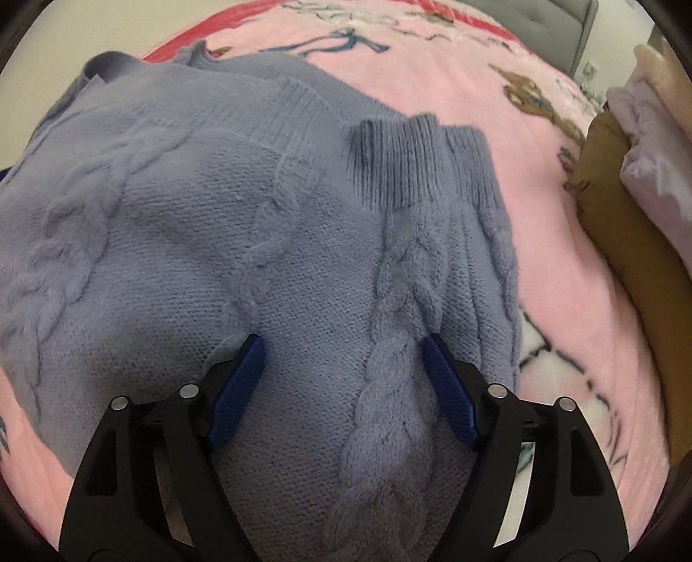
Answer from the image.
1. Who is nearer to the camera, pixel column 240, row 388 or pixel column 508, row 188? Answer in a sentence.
In the comparison between pixel column 240, row 388 and pixel column 508, row 188, the closer to the camera is pixel column 240, row 388.
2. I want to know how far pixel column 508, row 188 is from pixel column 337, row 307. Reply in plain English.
Straight-line distance, pixel column 508, row 188 to pixel column 337, row 307: 16.8 cm.
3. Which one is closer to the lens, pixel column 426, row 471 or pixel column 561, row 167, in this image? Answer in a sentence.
Comparing pixel column 426, row 471 and pixel column 561, row 167, the smaller distance from the camera belongs to pixel column 426, row 471.
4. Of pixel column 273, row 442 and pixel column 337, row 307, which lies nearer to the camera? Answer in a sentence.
Between pixel column 273, row 442 and pixel column 337, row 307, the lens is nearest to pixel column 273, row 442.
